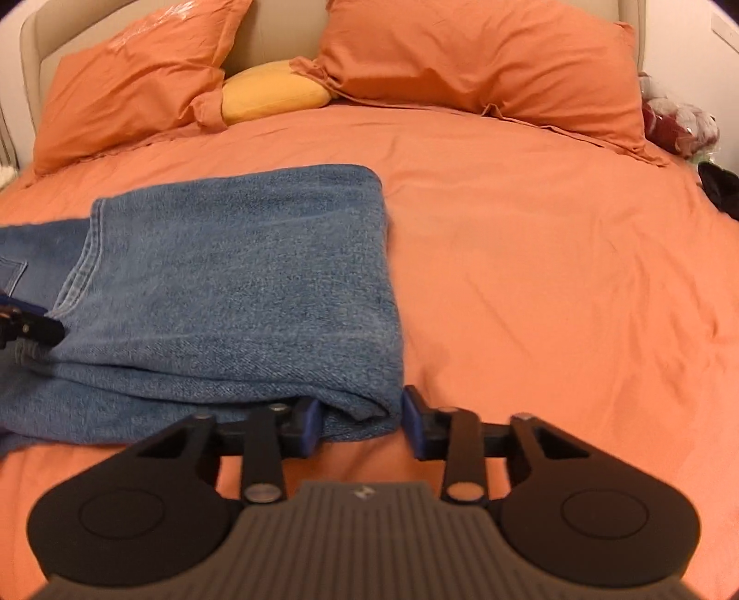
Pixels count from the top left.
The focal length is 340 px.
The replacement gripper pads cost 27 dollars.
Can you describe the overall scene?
A gripper with two black fingers reaches over a bed with orange bedding, and its jaws are around the edge of a piece of blue denim clothing. Orange pillows and a small yellow cushion rest near a beige headboard. Part of another dark gripper is visible at the left edge.
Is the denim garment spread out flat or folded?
The denim garment is folded over on itself.
the depth at the headboard near 273,41 (cm)? Just the number.
54.7
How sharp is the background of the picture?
Slightly soft, but still recognisable
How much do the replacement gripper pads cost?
27 dollars
